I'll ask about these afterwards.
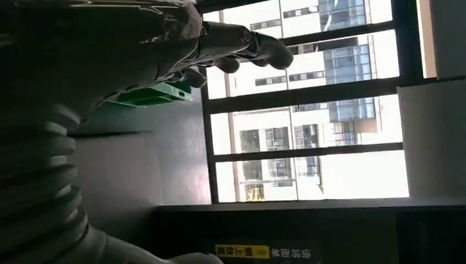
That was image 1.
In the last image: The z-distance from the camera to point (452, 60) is 1758 millimeters.
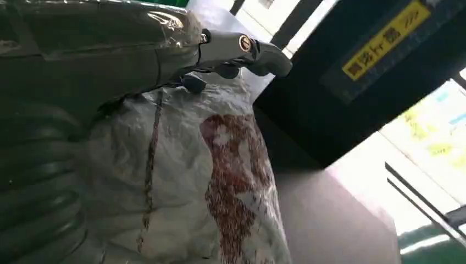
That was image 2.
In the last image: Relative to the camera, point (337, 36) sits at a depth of 268 millimeters.
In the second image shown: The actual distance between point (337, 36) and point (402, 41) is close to 65 millimeters.
